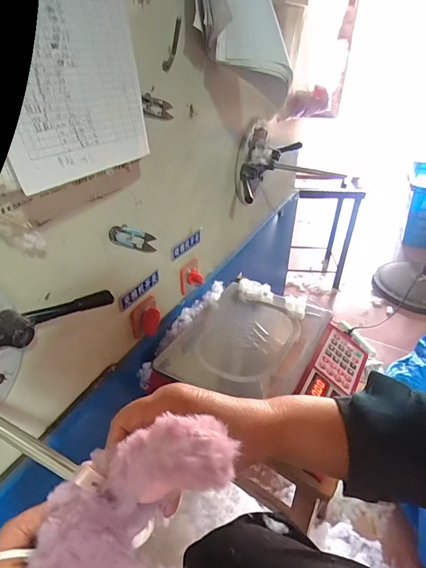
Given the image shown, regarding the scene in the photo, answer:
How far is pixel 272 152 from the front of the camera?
903mm

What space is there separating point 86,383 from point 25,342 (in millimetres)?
190

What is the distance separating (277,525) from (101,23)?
1.900ft

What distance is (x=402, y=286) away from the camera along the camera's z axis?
5.576ft

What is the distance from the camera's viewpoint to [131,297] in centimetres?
60.1

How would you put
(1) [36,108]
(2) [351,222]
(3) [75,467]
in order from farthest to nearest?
(2) [351,222] > (1) [36,108] > (3) [75,467]

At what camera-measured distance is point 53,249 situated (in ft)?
1.426

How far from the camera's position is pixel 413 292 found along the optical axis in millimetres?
1645

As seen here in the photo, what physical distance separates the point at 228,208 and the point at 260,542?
64.6cm

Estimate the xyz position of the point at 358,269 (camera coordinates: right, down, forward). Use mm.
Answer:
(835, -84, 2139)

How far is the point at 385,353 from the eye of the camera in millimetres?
1378

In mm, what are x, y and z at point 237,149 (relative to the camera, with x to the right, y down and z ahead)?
(52, -287, 794)

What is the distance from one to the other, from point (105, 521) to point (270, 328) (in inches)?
20.40

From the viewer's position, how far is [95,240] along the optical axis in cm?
50.0

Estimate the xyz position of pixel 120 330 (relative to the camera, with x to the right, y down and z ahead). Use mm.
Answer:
(-149, 75, 596)

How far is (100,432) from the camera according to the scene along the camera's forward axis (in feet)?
1.885

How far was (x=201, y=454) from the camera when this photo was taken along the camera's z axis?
0.620 ft

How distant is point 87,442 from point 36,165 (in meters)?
0.414

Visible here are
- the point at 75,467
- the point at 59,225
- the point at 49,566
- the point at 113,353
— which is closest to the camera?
the point at 49,566

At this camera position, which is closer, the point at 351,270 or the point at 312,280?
the point at 312,280

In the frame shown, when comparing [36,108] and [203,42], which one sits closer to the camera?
[36,108]

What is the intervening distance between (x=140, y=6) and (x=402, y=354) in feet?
4.538

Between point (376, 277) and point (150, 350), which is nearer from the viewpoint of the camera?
point (150, 350)
